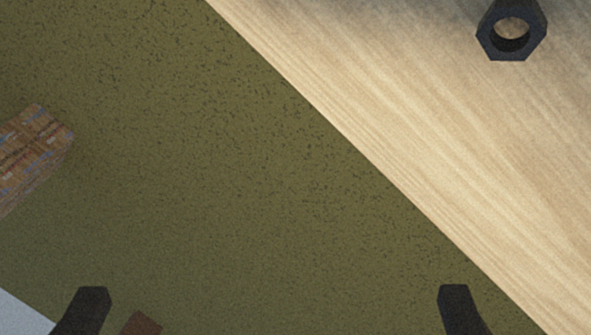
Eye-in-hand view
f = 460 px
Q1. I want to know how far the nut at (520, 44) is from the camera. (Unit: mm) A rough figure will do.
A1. 258 mm

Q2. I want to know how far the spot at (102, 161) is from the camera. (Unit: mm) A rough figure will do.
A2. 1783 mm

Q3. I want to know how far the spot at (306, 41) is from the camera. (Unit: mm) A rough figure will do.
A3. 329 mm

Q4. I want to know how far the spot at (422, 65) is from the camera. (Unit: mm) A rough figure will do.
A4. 304 mm

